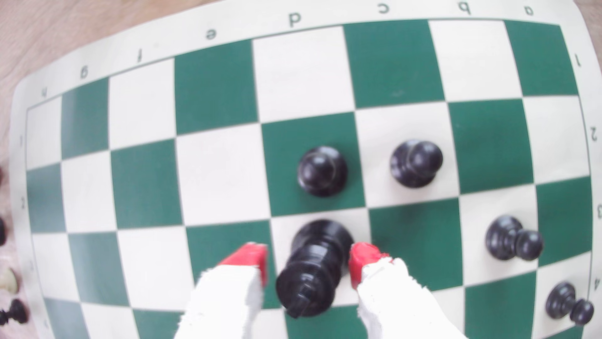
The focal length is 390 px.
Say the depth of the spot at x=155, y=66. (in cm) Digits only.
15.6

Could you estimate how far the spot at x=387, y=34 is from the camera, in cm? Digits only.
14.7

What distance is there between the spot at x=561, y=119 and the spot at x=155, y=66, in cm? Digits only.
18.7

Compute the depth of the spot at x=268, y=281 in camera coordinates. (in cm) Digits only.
15.0

